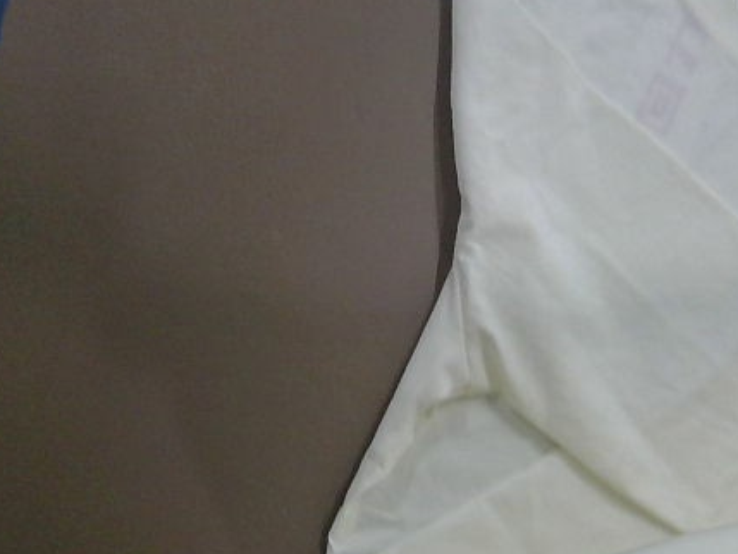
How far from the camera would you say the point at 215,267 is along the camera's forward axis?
36.4 centimetres

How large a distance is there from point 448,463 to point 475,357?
1.97 inches

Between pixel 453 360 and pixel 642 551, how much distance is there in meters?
0.149

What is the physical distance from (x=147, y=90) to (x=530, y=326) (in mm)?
207

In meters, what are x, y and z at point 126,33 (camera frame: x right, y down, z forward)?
(-0.110, -0.111, 0.372)

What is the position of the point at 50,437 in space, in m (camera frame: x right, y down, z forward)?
(-0.134, 0.068, 0.348)

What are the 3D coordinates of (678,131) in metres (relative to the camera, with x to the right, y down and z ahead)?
(0.156, -0.074, 0.396)

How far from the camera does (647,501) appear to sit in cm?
36.9

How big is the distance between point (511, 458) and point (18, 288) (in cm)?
23.0

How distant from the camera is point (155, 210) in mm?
365

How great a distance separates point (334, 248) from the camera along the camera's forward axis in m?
0.371

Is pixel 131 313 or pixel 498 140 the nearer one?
pixel 131 313

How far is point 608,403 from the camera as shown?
37.1 centimetres

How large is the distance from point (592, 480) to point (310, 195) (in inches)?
7.33

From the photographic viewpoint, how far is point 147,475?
1.148 feet

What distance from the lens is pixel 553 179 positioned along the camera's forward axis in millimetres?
384

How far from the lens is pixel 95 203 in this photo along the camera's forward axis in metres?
0.362

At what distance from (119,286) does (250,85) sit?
110mm

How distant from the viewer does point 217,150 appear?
1.217 ft

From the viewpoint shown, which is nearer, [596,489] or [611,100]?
[596,489]
